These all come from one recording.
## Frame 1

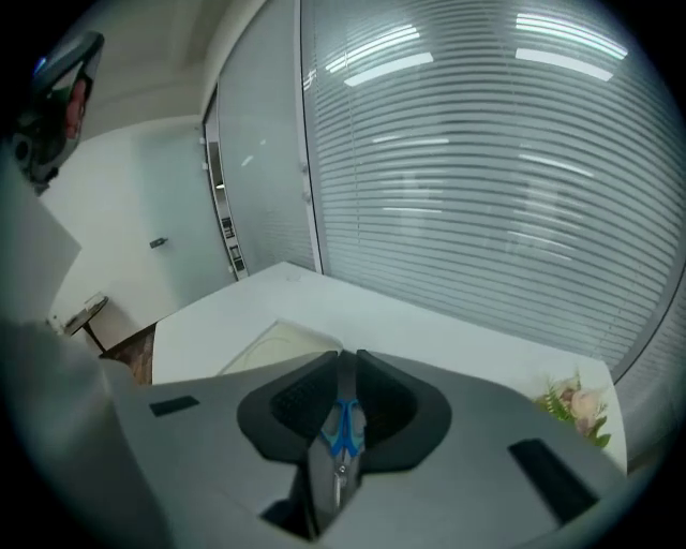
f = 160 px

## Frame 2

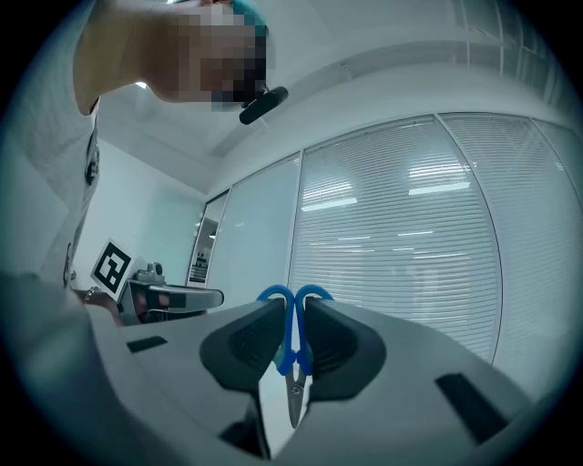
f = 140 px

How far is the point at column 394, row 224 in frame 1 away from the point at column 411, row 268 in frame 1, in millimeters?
120 millimeters
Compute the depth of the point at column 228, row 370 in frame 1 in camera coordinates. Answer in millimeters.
182 millimeters
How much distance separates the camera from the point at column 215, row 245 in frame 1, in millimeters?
1702 millimeters
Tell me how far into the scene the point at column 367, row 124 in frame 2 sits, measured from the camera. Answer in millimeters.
775 millimeters
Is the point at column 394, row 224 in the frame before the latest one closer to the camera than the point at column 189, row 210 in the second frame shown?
Yep
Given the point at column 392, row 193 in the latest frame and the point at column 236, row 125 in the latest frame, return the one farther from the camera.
The point at column 236, row 125 in the latest frame
